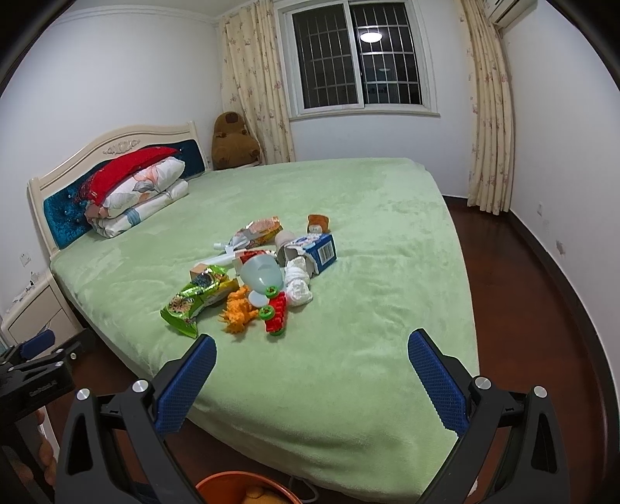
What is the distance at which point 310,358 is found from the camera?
0.257m

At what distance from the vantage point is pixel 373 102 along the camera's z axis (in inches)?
79.62

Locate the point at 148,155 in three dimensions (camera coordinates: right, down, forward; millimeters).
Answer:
(-1031, -719, 1112)

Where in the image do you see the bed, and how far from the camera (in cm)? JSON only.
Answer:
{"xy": [368, 217], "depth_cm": 59.6}

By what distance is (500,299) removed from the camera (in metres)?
0.976

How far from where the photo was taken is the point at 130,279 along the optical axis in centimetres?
49.0

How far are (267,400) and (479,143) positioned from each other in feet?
7.982

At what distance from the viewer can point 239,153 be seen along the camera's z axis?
87.74 inches

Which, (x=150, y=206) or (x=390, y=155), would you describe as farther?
(x=390, y=155)

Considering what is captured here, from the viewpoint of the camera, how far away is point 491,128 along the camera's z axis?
137.5cm

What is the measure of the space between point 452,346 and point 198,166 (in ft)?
8.099

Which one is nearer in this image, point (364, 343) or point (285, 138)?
point (364, 343)

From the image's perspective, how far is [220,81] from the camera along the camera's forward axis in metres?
2.050

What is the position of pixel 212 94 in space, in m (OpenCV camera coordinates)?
(-1.155, -2.026, 2.030)

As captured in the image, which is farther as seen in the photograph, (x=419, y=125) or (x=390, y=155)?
(x=390, y=155)

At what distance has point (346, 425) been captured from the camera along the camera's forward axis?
0.194 meters

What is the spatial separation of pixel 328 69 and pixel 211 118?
1425 millimetres

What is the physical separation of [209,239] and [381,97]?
2.420 metres
